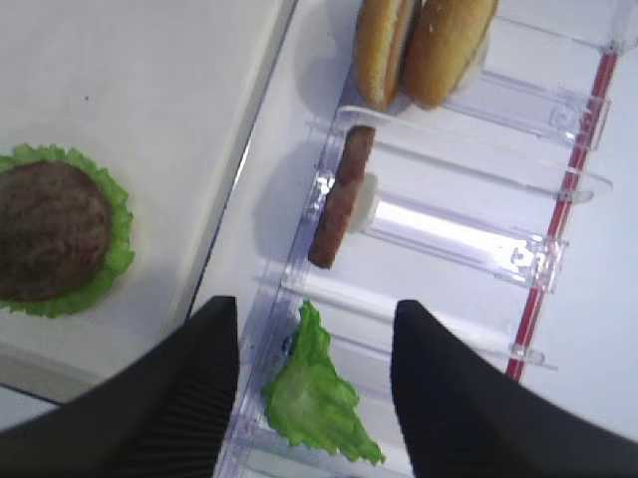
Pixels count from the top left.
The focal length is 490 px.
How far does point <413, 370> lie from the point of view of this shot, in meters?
0.100 meters.

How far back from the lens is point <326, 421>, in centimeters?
27.0 centimeters.

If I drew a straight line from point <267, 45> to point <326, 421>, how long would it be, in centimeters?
25.6 centimeters.

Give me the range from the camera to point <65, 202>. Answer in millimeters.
315 millimeters.

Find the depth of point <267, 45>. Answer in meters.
0.354 meters.

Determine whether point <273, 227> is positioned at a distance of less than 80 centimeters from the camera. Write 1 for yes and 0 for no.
1

